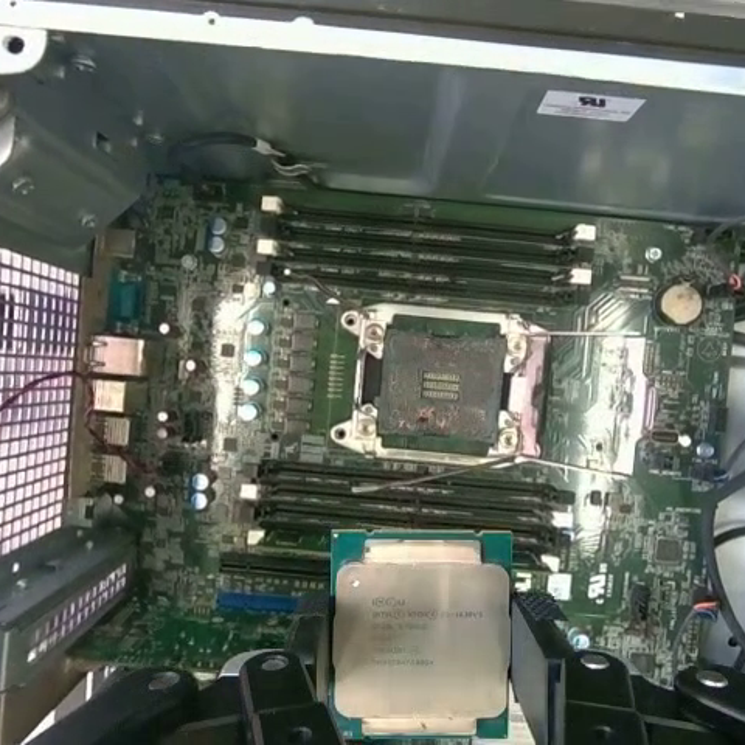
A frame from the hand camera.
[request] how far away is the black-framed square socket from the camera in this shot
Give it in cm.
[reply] Estimated at 30.2 cm.
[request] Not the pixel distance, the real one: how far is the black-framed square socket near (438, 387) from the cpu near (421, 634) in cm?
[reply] Looks like 16.4 cm.
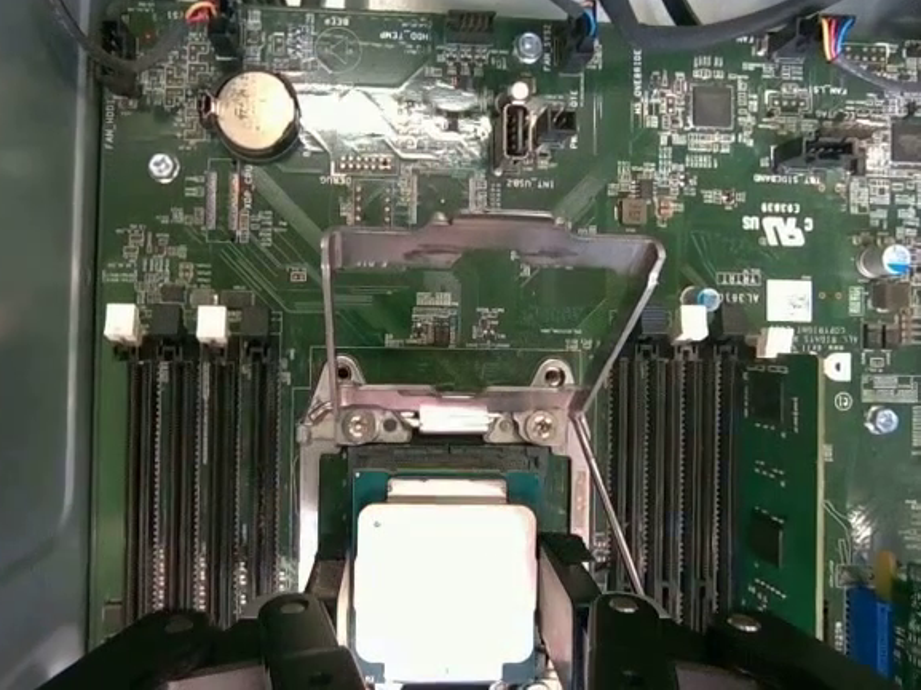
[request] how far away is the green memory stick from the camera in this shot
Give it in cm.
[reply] Estimated at 15.1 cm.
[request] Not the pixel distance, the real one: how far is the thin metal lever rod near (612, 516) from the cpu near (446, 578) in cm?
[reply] Looks like 5.0 cm.
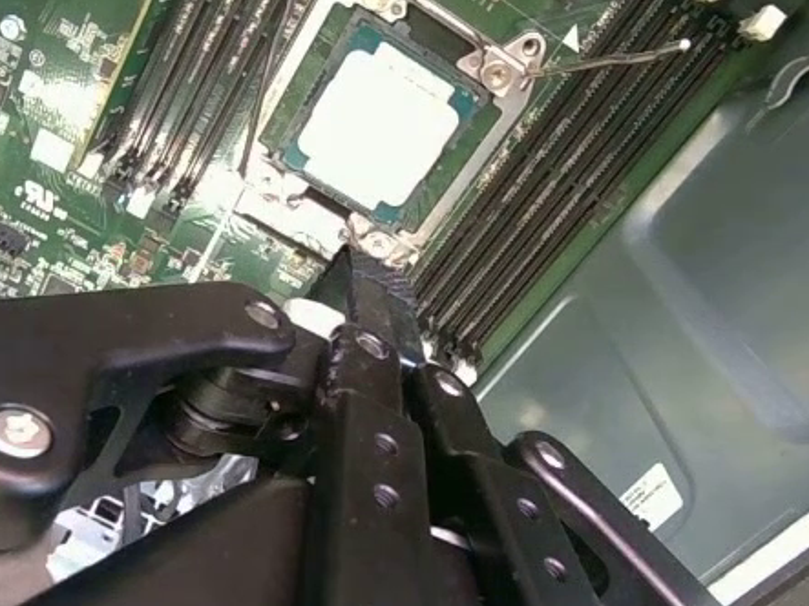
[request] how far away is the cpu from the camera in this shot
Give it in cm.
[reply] Estimated at 24.2 cm.
